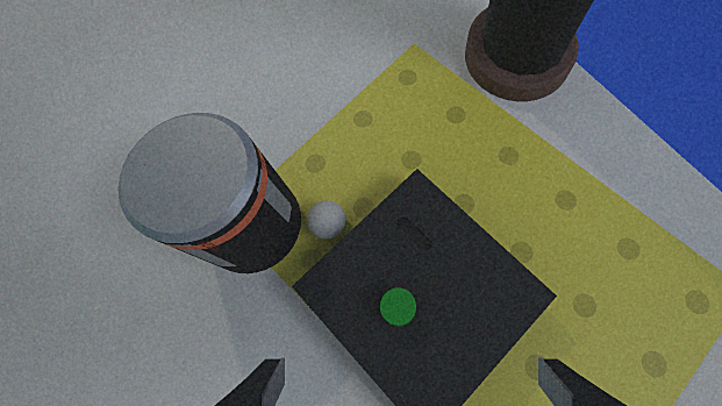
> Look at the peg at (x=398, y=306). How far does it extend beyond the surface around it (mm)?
Around 16mm.
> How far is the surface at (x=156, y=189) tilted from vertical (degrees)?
Around 90°.
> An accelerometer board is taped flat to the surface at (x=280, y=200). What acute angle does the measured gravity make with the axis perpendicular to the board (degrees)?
Around 90°.
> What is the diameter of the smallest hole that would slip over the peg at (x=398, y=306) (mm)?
Around 21mm.
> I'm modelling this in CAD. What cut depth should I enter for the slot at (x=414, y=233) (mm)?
Around 4mm.
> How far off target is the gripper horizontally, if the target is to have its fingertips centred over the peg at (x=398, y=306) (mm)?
Around 29mm.
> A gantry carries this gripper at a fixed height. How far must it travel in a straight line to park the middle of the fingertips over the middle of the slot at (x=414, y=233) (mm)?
Around 76mm.
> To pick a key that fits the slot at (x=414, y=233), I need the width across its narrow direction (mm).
Around 9mm.
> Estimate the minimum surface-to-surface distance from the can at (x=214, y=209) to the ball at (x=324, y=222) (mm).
Around 7mm.
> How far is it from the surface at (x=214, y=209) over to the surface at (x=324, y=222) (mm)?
Around 94mm.
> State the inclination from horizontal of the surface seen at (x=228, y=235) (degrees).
Around 90°.
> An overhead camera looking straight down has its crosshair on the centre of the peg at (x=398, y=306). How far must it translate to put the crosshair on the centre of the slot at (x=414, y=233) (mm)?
Around 48mm.
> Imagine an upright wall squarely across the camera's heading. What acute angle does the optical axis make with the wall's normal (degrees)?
Around 71°.
